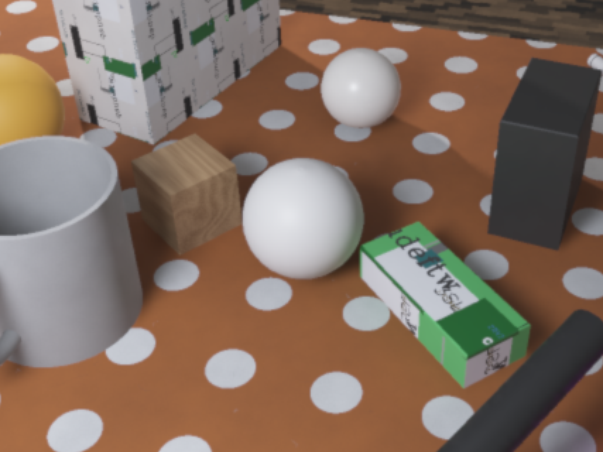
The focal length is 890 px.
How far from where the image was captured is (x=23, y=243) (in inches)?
16.68

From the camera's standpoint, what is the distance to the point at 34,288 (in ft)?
1.450

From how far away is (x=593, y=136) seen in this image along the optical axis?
62.0cm

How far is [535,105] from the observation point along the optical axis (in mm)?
501

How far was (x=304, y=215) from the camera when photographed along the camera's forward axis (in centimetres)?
47.4

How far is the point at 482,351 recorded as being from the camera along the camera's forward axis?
441 millimetres

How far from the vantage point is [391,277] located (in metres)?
0.482

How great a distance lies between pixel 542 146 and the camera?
0.488 m

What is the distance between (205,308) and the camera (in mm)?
506
